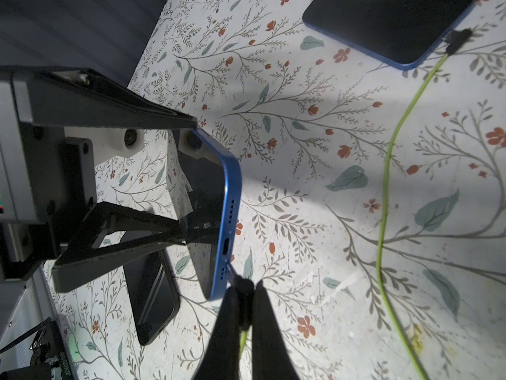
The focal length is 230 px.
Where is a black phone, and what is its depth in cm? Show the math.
Position in the image: (388, 13)
Edge pixels: (310, 3), (449, 31)
Size in the image = √((449 − 310)² + (31 − 3)²) = 142 px
True size ≈ 14.8 cm
Depth = focal length × true size / size in the image = 230 × 14.8 / 142 = 24.0 cm
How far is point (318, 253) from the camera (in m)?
0.193
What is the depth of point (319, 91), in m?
0.244
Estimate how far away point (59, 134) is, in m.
0.120
